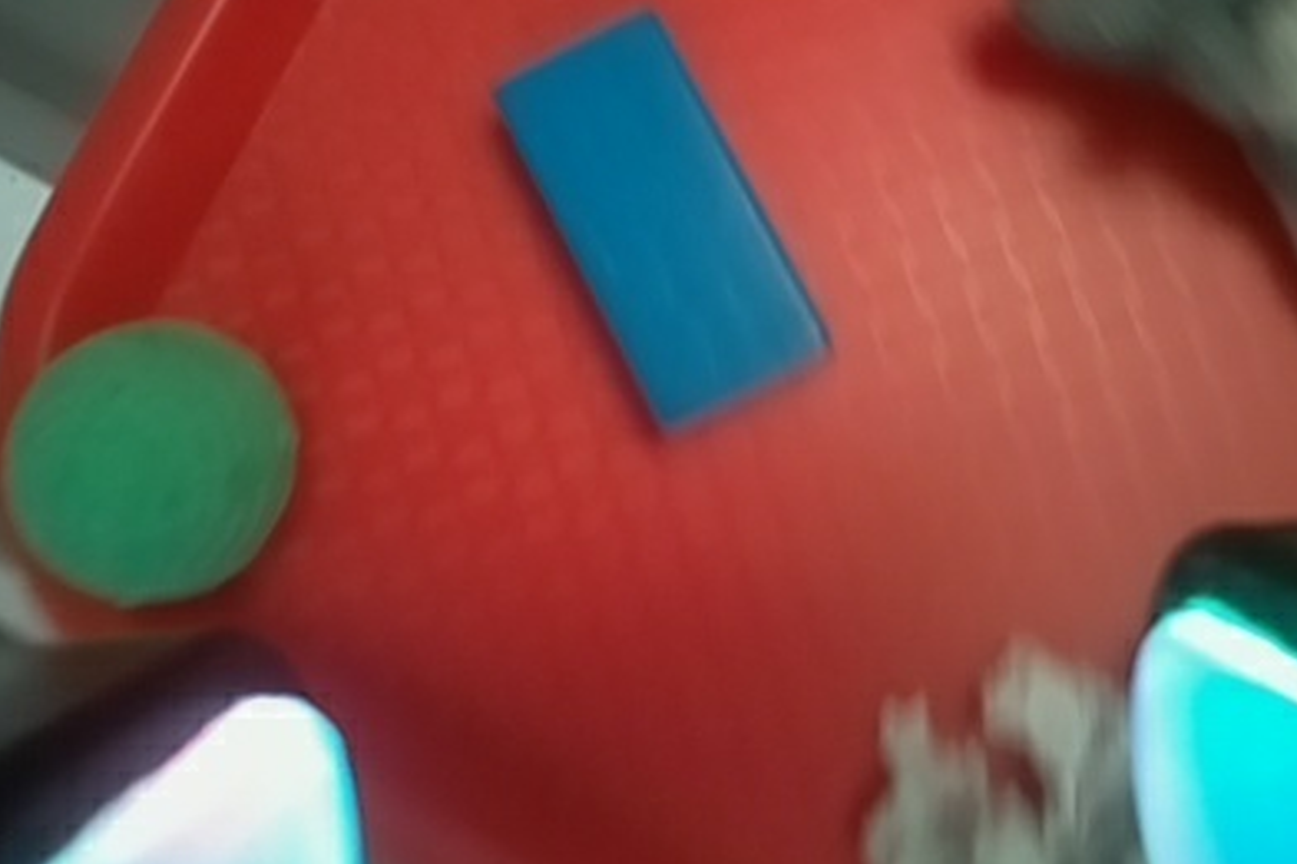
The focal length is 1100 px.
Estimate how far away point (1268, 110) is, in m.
0.155
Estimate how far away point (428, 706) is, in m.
0.170
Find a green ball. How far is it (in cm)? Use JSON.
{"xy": [157, 441], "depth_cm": 14.9}
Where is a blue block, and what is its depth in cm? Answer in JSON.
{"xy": [709, 309], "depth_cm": 17.1}
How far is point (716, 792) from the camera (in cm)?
16.9
